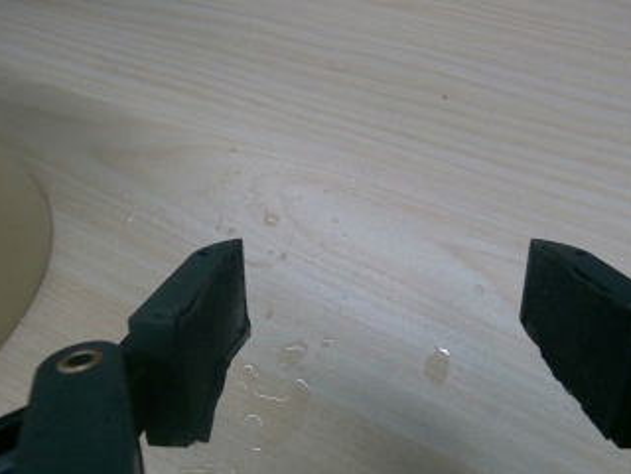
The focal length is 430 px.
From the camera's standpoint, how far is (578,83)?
21.0 cm

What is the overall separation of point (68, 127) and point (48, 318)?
10.0 cm

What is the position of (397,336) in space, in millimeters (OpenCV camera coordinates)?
(28, 33, 142)

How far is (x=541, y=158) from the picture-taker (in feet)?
0.60

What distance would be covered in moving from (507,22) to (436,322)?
0.20 m

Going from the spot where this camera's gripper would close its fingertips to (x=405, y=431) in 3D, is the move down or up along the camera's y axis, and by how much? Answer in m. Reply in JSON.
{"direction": "down", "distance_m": 0.052}

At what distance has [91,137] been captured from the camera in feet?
0.67

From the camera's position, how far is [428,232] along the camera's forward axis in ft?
0.54

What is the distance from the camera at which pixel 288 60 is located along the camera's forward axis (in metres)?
0.23

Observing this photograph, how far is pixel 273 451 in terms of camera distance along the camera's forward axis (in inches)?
4.96

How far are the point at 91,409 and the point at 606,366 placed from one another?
7.8cm

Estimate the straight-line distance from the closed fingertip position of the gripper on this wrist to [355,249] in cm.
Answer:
5.1

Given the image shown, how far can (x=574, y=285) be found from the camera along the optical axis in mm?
76

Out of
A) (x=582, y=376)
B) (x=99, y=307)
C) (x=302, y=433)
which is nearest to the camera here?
(x=582, y=376)

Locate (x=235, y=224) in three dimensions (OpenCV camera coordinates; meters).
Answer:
(-0.031, -0.005, 0.172)

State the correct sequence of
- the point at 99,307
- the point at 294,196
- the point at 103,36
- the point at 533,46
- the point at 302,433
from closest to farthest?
the point at 302,433, the point at 99,307, the point at 294,196, the point at 533,46, the point at 103,36

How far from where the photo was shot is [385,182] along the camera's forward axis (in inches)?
7.07

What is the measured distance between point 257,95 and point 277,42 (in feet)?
0.15

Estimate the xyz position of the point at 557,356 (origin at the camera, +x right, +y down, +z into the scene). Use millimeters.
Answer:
(49, 24, 83)

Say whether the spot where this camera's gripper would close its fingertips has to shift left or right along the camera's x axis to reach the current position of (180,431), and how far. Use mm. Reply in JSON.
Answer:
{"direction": "left", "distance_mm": 39}

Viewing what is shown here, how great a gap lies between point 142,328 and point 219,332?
1.9 centimetres

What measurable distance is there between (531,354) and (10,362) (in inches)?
6.72

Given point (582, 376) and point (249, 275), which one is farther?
point (249, 275)

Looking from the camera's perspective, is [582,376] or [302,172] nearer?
[582,376]

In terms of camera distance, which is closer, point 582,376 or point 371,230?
point 582,376

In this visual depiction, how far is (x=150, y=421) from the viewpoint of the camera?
7.0cm

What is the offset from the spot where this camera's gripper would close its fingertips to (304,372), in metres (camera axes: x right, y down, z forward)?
(-0.020, 0.037, 0.027)
